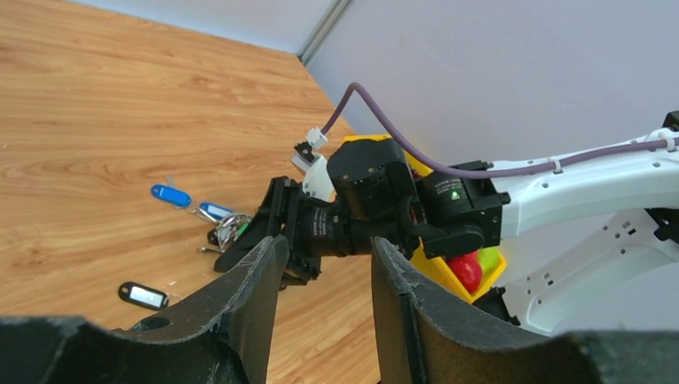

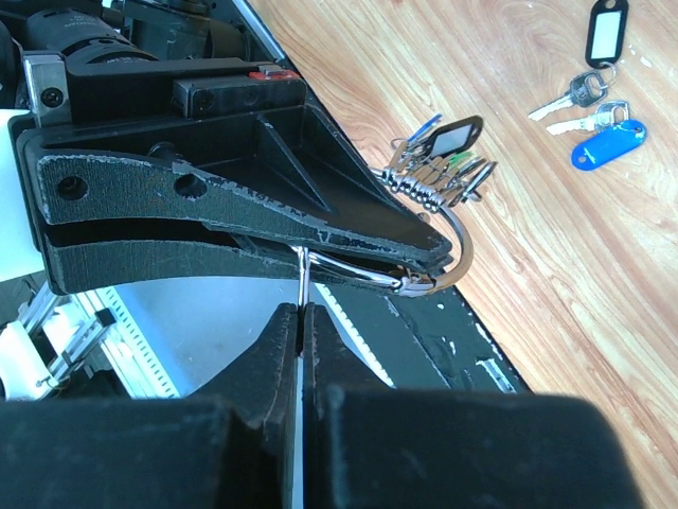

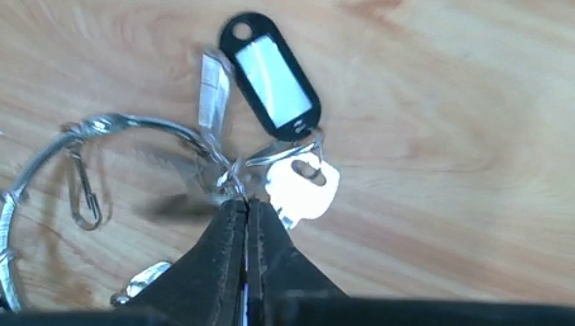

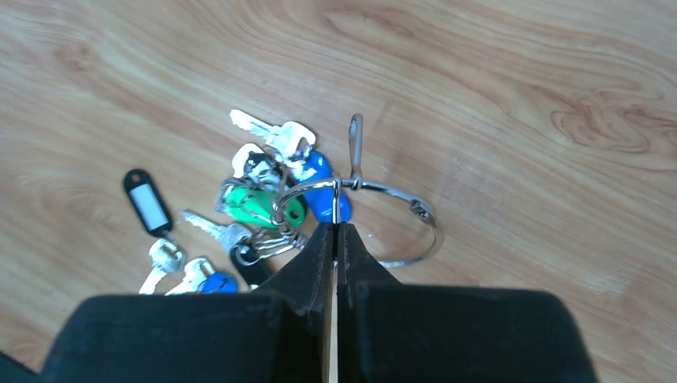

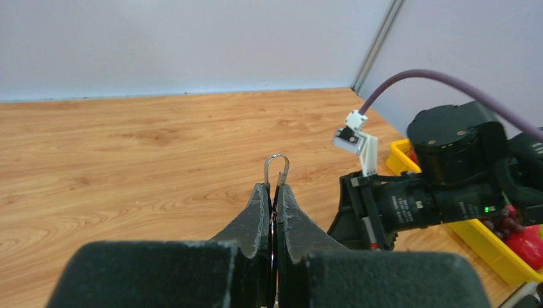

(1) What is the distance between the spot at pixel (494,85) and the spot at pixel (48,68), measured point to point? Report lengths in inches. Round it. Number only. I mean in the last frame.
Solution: 40
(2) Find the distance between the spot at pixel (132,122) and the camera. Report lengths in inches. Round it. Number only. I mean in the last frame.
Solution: 23
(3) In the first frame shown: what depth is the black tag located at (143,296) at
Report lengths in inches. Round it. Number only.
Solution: 15
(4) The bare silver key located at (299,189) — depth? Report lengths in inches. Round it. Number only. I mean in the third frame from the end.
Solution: 8
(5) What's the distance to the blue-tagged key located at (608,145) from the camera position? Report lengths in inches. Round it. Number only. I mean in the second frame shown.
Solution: 14
